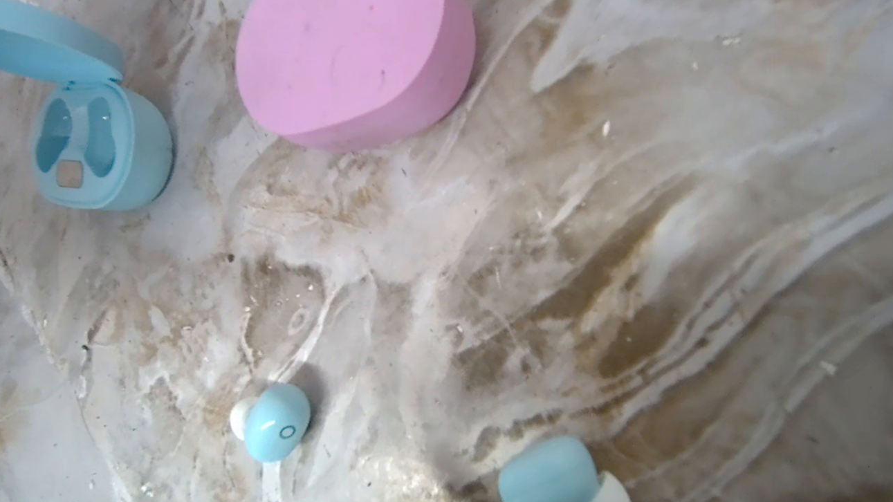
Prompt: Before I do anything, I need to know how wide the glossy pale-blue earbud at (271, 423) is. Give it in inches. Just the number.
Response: 0.8

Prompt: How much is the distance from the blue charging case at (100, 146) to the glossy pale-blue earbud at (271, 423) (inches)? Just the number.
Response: 4.3

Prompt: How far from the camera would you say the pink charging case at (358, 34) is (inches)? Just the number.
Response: 3.9

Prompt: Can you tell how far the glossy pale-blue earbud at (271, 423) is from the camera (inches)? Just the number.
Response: 5.0

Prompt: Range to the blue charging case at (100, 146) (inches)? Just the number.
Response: 6.2

